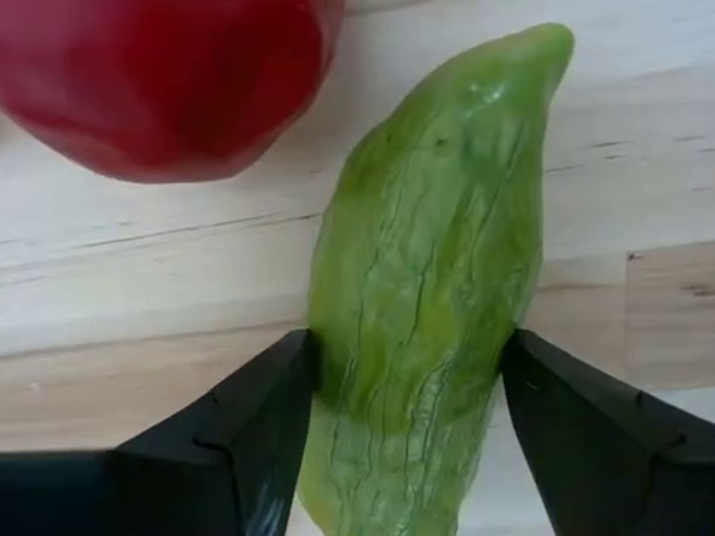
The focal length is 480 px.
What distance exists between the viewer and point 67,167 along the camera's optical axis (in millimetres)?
126

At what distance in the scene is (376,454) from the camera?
101 millimetres

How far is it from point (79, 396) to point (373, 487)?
99mm

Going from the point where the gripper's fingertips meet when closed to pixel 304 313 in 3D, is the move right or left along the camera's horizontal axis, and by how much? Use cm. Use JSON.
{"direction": "left", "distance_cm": 2.6}

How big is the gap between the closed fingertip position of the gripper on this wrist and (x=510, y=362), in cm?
2.2

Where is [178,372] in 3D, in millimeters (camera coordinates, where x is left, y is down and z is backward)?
(53, 31, -142)

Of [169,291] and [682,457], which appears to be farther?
[169,291]

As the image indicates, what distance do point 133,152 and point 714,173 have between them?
5.00 inches

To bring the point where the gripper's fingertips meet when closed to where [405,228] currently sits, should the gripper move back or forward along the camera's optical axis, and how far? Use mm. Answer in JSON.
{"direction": "back", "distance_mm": 20}

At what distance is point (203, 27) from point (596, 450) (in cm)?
8.4

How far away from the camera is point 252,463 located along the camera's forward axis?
0.067 m

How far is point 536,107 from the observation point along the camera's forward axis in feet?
0.281

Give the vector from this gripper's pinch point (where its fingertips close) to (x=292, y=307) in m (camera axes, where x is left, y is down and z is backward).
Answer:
(0.029, -0.008, -0.024)

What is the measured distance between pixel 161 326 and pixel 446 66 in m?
0.102

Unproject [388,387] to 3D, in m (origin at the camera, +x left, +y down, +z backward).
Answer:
(-0.006, 0.024, -0.097)

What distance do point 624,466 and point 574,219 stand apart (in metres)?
0.071

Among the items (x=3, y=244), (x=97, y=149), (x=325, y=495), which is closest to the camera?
(x=97, y=149)

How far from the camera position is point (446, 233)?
87 mm

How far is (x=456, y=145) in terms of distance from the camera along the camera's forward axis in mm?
84

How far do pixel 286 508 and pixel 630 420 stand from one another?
2.31 inches

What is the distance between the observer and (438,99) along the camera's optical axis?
8.6 centimetres

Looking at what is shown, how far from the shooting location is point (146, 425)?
148mm

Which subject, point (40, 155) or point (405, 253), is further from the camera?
point (40, 155)

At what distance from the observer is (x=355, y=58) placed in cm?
11.3

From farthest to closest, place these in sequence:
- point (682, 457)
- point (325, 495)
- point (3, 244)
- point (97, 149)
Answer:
1. point (3, 244)
2. point (325, 495)
3. point (97, 149)
4. point (682, 457)

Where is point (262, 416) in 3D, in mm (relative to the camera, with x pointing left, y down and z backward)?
(14, 22, -70)

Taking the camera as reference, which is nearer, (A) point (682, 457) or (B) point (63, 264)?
(A) point (682, 457)
